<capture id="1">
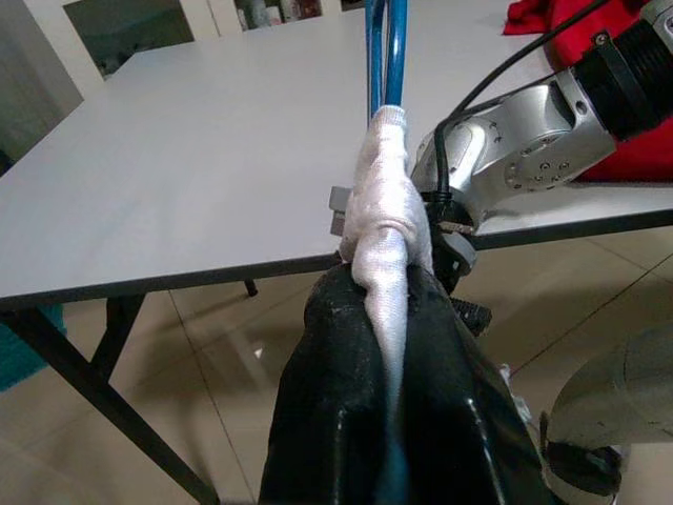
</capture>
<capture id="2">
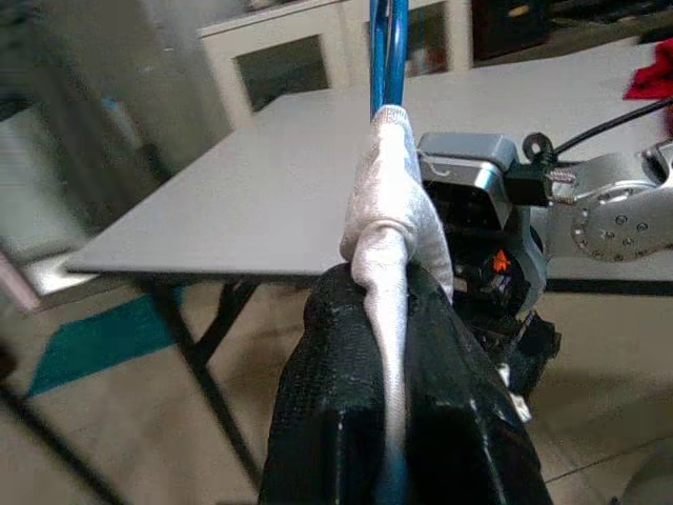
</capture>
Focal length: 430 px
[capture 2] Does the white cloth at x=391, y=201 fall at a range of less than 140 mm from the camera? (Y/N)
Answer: Y
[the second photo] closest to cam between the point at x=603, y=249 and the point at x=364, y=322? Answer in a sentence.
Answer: Between the point at x=603, y=249 and the point at x=364, y=322, the one that comes first in depth is the point at x=364, y=322.
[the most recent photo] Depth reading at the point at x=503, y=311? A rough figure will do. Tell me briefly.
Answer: The point at x=503, y=311 is at a depth of 236 mm.
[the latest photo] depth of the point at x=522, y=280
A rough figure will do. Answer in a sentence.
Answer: The point at x=522, y=280 has a depth from the camera of 236 mm.
